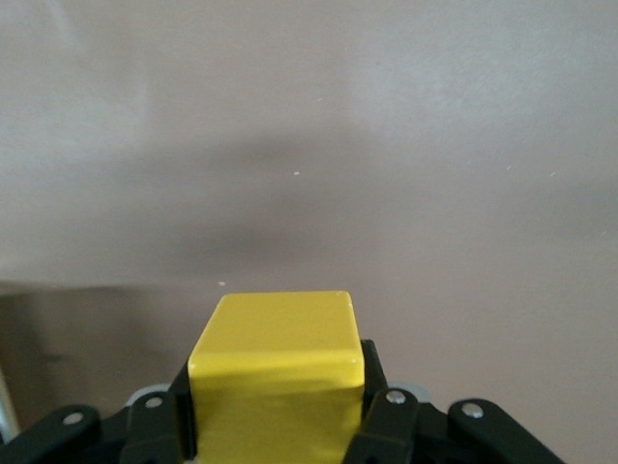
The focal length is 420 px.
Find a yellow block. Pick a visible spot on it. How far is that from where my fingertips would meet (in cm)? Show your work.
Where the fingertips would meet: pixel (285, 359), depth ≈ 16.4 cm
Yellow block: pixel (278, 364), depth ≈ 12.5 cm
Forward = object depth − fingertip depth = 12.5 − 16.4 = -3.9 cm
Right of the fingertips ≈ 0.0 cm
Down from the fingertips ≈ -1.3 cm
Straight-line distance = √(forward² + right² + down²) = √((-3.9)² + 0.0² + (-1.3)²) = 4.1 cm
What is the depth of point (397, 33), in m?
0.389
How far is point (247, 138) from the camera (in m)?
0.426
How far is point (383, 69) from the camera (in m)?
0.397
